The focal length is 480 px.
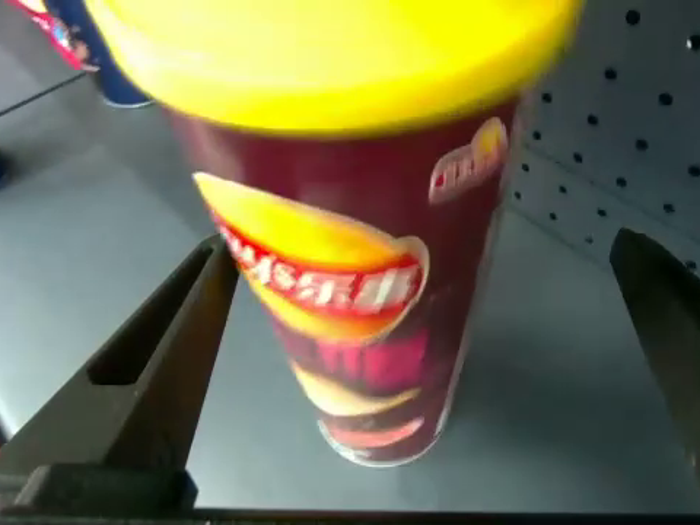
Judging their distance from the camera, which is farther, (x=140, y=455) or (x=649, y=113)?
(x=649, y=113)

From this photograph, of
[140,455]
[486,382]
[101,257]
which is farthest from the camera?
[101,257]

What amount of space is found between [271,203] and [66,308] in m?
0.275

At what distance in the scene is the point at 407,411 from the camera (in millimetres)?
157

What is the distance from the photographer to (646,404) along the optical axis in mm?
226

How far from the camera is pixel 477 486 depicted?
8.43 inches

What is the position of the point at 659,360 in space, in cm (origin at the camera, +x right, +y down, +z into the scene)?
(6.8, 2.2, 10.0)

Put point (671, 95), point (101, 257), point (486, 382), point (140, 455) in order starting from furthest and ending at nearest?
point (101, 257) → point (486, 382) → point (671, 95) → point (140, 455)

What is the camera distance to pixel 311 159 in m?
0.062

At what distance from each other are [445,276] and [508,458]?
16.2 cm

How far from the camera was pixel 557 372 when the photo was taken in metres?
0.239

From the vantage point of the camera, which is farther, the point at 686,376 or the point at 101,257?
the point at 101,257

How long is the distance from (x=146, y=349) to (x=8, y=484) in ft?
0.092

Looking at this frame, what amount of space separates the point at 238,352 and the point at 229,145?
0.723ft

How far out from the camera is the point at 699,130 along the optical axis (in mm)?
195

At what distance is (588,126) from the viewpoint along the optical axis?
0.235m

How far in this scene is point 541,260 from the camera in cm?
27.9

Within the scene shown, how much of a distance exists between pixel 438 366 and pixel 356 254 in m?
0.071

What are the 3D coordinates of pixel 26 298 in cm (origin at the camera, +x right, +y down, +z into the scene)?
(-19.1, 2.2, 30.2)

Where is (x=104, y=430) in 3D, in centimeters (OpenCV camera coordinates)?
(-3.6, 2.5, 7.4)

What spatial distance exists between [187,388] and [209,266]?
0.027 m

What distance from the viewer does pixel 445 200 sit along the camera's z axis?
76 mm

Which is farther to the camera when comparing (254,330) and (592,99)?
(254,330)
